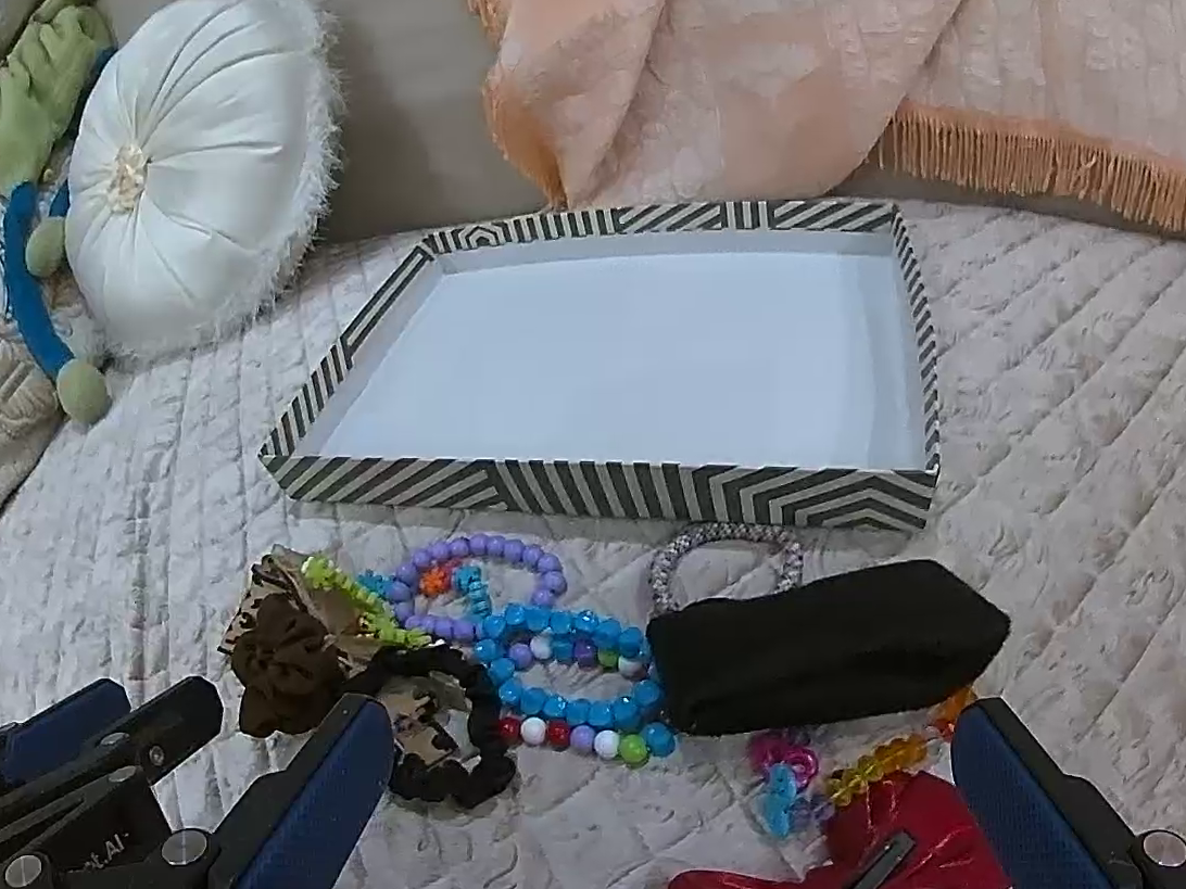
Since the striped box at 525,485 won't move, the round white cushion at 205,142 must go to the right in the image to meet it.
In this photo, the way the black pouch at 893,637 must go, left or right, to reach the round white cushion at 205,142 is left.
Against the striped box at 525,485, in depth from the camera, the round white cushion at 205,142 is farther.
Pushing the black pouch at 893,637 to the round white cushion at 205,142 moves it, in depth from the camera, farther
